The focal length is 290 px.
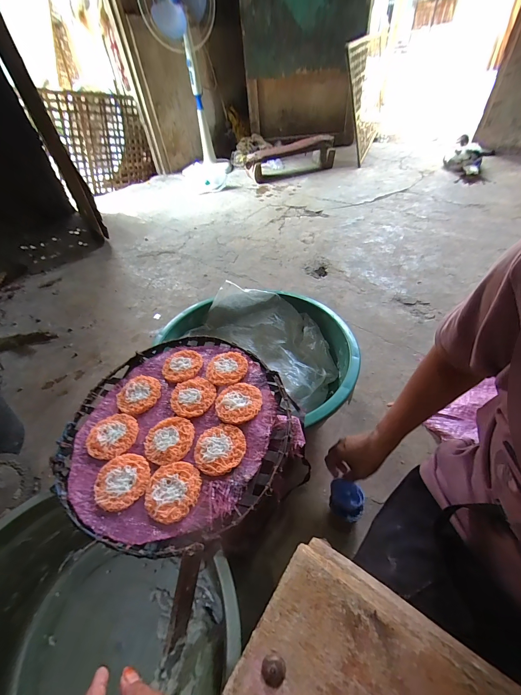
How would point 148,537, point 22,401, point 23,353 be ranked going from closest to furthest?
point 148,537, point 22,401, point 23,353

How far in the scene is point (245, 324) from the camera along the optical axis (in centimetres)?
78.2

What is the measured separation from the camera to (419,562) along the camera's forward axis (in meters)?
0.317

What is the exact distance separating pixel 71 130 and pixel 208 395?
84.19 inches

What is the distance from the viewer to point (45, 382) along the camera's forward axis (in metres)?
0.877

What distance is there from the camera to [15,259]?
1651mm

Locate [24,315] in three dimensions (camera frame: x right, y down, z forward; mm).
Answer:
(-912, -125, 1120)

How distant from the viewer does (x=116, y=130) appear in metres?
1.940

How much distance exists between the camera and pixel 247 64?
67.63 inches

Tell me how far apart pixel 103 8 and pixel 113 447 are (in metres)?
2.383

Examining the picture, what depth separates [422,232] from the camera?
1.351 m

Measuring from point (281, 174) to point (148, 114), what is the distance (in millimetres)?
956

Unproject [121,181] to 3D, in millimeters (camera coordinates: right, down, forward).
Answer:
(-1052, -1253, 2189)

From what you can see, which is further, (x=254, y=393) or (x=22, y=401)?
(x=22, y=401)

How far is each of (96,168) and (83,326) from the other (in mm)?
1599

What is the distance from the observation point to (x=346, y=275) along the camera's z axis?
1.169 metres

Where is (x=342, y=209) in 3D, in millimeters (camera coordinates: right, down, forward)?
(452, -759, 1593)

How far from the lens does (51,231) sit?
162.2 centimetres

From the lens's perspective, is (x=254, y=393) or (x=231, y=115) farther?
(x=231, y=115)

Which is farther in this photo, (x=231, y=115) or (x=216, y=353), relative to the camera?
(x=231, y=115)

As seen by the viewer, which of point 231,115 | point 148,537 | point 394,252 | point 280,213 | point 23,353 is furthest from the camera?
point 231,115

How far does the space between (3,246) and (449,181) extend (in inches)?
100.85

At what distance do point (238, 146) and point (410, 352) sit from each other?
2170mm
